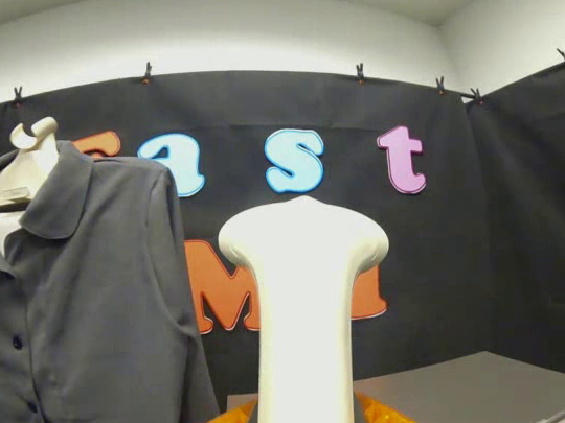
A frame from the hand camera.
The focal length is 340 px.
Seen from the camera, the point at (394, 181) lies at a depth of 1.174m.
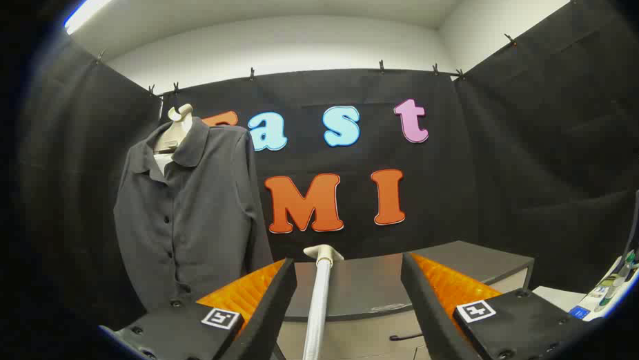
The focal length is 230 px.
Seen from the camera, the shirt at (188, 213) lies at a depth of 0.452m.
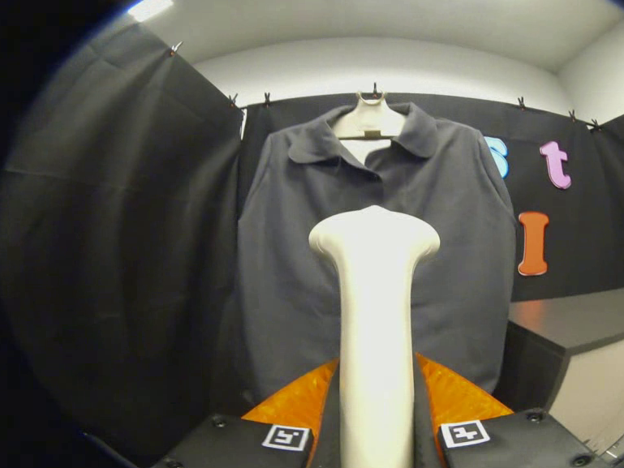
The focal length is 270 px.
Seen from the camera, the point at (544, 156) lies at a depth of 0.887m.
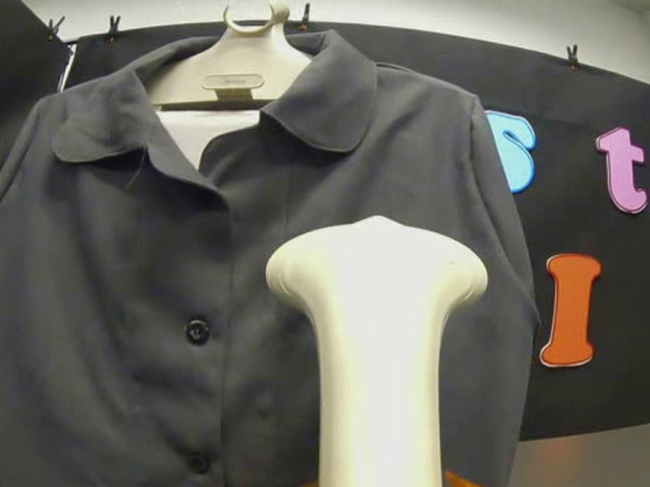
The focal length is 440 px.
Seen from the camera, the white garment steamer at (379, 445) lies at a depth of 0.107m.
